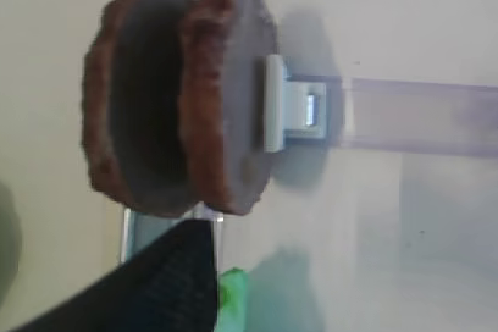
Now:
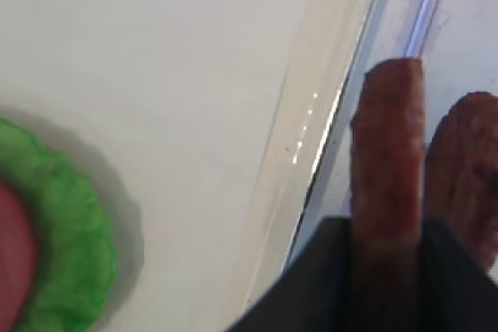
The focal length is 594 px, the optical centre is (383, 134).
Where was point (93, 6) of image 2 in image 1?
out of view
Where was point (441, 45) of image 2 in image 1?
out of view
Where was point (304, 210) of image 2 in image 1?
hidden
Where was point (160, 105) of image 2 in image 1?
[4, 93]
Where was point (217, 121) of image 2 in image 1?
[56, 96]
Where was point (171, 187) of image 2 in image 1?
[27, 166]
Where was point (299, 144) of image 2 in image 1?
hidden
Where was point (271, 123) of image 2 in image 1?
hidden
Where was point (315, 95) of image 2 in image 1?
hidden
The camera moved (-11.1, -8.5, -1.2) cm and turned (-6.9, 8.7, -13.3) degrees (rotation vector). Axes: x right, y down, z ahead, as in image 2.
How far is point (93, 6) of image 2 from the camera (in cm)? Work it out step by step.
In image 1: out of view, so can't triangulate
Depth ≈ 25.6 cm
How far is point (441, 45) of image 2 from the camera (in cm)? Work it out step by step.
In image 1: out of view, so can't triangulate
Depth ≈ 27.9 cm
